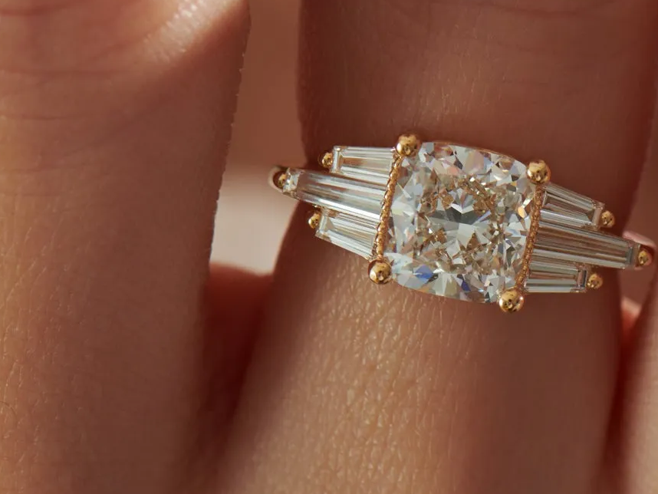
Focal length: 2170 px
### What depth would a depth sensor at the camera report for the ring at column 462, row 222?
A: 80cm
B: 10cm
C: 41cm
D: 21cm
B

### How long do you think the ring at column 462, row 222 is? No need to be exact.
2cm

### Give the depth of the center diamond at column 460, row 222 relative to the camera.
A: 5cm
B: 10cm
B

